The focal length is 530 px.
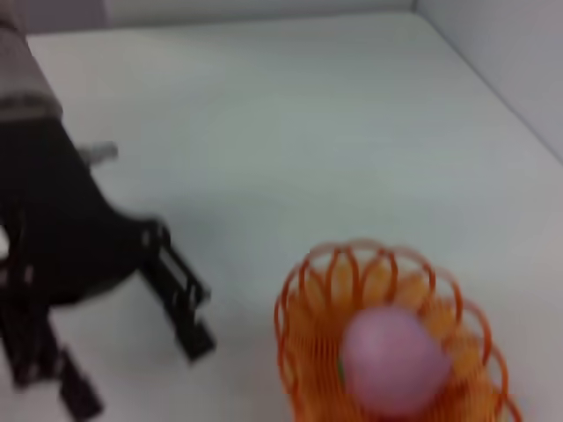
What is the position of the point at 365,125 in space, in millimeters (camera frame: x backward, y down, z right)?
(-521, -85, 77)

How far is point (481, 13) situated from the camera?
566 millimetres

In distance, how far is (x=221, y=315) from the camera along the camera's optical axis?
36.0 cm

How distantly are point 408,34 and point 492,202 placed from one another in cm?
29.9

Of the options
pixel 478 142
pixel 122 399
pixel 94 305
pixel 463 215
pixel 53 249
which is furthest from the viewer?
pixel 478 142

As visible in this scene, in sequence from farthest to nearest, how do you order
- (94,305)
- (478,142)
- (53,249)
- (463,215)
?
(478,142) > (463,215) > (94,305) > (53,249)

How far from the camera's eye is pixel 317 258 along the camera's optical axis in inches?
15.51

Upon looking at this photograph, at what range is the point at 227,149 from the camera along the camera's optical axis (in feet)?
1.589

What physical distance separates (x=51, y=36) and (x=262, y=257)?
406mm

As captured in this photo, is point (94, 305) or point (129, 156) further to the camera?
point (129, 156)

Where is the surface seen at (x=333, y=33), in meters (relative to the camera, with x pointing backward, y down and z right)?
(-0.655, -0.218, 0.057)

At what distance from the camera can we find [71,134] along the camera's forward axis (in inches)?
19.25

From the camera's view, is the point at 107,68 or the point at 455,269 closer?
the point at 455,269

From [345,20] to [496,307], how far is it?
438mm

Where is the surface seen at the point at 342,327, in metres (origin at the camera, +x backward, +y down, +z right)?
(-0.349, 0.076, 0.036)

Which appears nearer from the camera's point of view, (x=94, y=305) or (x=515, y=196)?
(x=94, y=305)

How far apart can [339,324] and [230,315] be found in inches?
2.89

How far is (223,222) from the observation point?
16.53 inches

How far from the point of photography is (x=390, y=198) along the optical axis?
0.449 metres

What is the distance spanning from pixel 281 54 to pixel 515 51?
0.246m

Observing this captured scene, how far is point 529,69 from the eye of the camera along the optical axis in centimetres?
51.0

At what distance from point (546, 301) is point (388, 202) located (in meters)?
0.138

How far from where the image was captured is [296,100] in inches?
21.54
